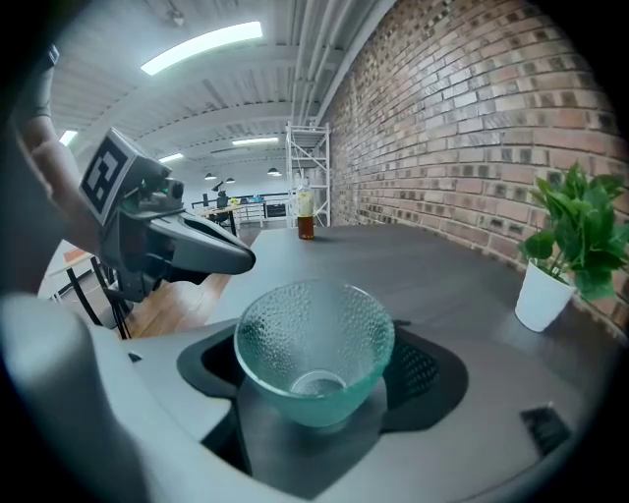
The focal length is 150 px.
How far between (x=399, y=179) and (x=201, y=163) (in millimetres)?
5884

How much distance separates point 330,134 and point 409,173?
176.6cm

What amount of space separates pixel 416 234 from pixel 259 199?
403.9 centimetres

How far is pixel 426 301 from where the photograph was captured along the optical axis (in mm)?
210

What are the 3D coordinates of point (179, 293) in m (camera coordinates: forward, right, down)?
(1.473, -1.740, 0.594)

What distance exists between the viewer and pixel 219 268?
4.84 inches

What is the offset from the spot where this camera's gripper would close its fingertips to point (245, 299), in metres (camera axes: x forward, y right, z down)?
(0.130, -0.114, 0.037)

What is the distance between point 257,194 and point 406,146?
466.5 centimetres

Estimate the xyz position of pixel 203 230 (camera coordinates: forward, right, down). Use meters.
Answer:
(0.145, -0.125, -0.019)

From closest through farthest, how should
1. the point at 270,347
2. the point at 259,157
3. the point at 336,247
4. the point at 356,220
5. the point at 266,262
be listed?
the point at 270,347
the point at 266,262
the point at 336,247
the point at 356,220
the point at 259,157

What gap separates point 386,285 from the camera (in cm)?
26.3

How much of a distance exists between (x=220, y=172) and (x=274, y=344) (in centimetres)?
574.9

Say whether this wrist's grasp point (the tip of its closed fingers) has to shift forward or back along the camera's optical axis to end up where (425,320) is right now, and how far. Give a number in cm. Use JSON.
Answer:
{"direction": "forward", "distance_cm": 6.6}

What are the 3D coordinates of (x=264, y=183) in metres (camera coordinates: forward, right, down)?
(4.460, -1.610, -2.075)

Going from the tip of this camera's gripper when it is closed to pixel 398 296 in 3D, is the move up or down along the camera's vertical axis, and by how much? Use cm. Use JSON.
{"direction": "down", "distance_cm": 3.2}

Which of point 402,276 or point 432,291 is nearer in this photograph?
point 432,291

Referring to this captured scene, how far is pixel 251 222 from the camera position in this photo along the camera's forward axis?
184.53 inches

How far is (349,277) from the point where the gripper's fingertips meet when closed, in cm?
20.6

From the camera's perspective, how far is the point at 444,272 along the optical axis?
0.28 meters

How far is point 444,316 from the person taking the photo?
171mm

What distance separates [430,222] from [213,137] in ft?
17.38

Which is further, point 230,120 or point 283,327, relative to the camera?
point 230,120

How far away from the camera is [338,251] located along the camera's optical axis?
1.404 ft

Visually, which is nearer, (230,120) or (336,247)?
(336,247)

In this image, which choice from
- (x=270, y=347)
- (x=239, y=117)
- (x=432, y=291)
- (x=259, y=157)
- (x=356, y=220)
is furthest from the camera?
(x=259, y=157)

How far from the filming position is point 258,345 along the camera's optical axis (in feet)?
0.23

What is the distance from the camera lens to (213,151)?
3696mm
